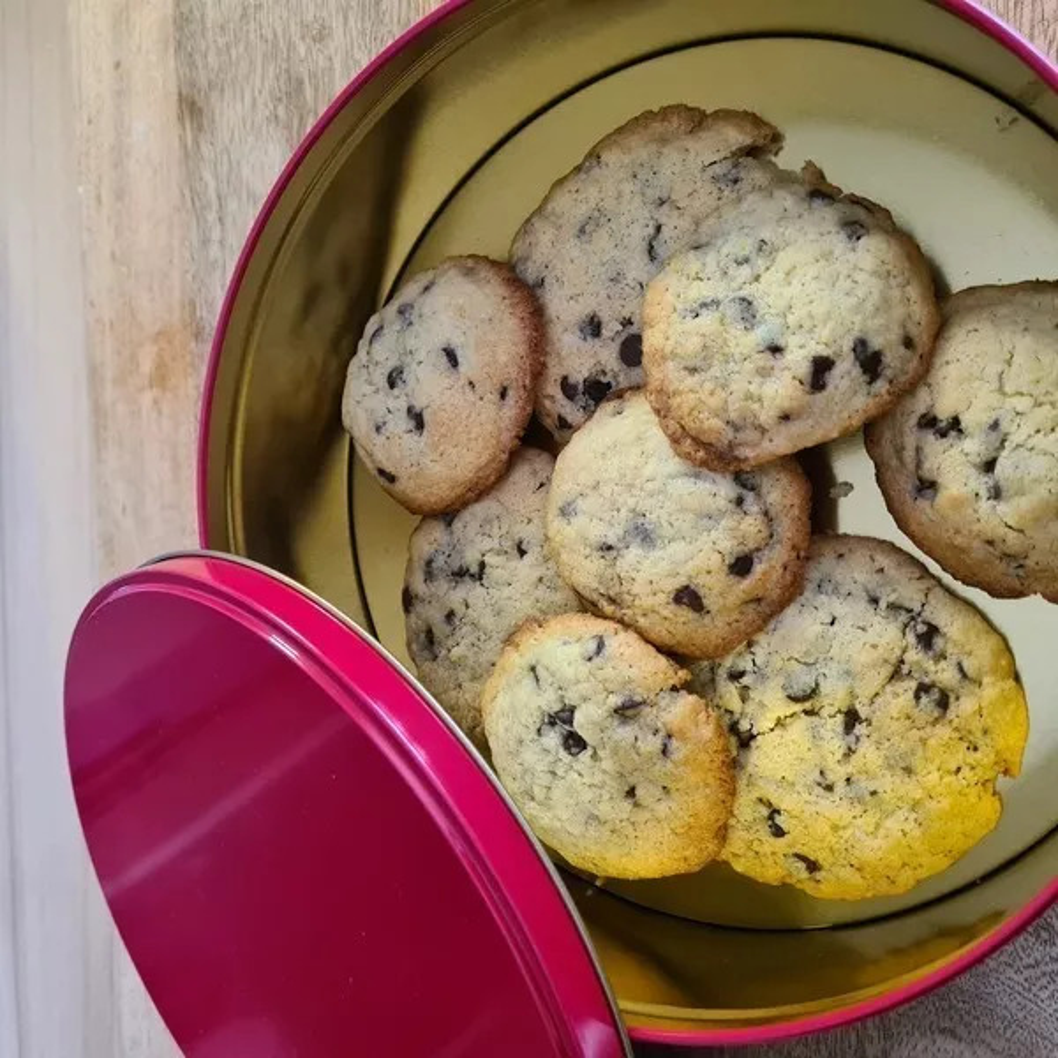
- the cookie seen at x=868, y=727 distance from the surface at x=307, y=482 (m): 0.144
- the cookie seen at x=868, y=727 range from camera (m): 0.395
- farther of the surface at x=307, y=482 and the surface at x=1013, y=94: surface at x=307, y=482
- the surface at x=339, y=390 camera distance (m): 0.455
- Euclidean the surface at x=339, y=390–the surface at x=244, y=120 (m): 0.081
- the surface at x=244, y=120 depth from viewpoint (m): 0.485
